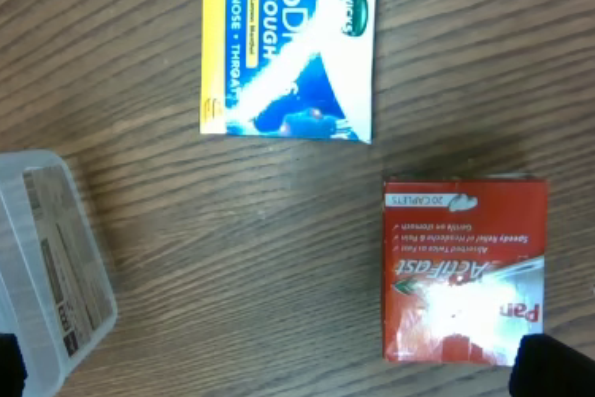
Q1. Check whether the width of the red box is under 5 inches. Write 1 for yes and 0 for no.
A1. 1

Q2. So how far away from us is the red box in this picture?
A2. approx. 9.0 inches

